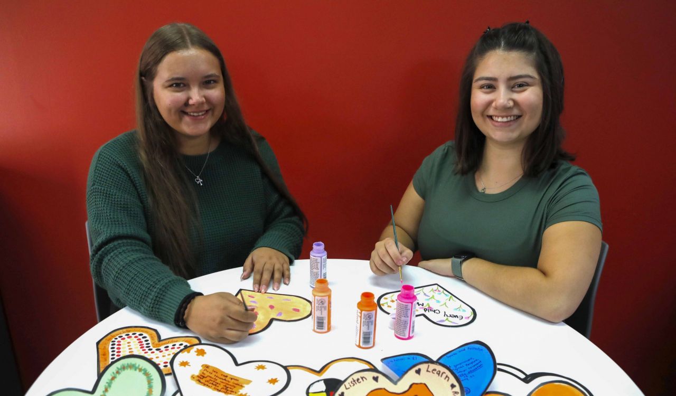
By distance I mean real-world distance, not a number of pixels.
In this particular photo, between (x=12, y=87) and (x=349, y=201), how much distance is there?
4.87 feet

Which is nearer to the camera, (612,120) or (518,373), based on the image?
(518,373)

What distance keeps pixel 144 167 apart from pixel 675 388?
258 cm

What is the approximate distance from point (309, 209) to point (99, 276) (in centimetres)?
100

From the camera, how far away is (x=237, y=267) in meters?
1.36

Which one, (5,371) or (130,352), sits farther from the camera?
(5,371)

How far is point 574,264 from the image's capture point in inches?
42.1

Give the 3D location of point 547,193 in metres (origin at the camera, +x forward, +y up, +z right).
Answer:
(1.25, 0.01, 0.63)

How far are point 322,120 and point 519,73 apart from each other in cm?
87

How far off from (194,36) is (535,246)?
125cm

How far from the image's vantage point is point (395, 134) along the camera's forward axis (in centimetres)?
189

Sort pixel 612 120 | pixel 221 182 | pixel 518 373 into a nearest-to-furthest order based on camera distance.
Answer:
1. pixel 518 373
2. pixel 221 182
3. pixel 612 120

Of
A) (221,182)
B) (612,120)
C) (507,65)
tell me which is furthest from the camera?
(612,120)

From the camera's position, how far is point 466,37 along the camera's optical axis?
1.74 m

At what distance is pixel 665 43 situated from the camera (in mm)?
1714

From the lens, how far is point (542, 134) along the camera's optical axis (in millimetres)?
1278

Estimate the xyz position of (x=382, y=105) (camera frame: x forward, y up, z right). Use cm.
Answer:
(185, 41, 20)

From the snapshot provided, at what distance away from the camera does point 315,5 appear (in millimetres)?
1704

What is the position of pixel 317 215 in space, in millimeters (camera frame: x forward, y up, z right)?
(2023, -83, -99)

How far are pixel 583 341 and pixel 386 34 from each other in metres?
1.33

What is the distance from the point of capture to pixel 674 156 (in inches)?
72.1

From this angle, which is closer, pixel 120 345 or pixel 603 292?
pixel 120 345

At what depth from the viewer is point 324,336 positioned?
99cm
